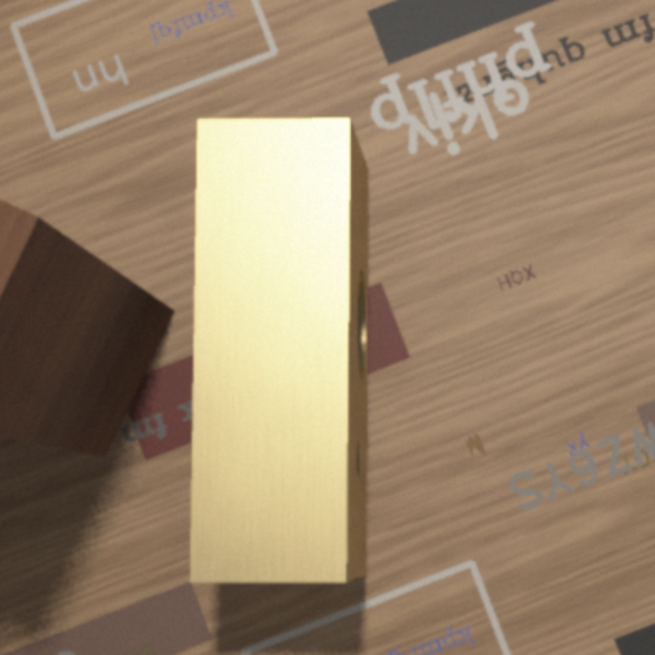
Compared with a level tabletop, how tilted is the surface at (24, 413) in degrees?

90°

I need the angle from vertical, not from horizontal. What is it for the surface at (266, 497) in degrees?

90°

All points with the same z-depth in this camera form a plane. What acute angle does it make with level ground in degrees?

9°

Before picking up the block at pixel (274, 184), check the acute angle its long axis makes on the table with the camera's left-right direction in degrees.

90°

